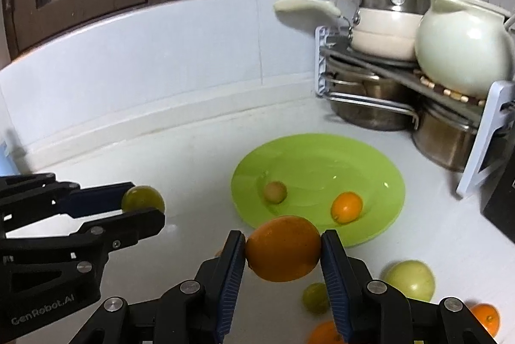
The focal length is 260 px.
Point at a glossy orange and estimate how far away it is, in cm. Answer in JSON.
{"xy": [283, 255], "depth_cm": 10.8}
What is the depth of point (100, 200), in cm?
14.1
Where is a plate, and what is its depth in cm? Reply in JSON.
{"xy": [373, 171], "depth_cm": 35.3}
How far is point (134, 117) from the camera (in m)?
0.471
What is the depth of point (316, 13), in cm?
50.8
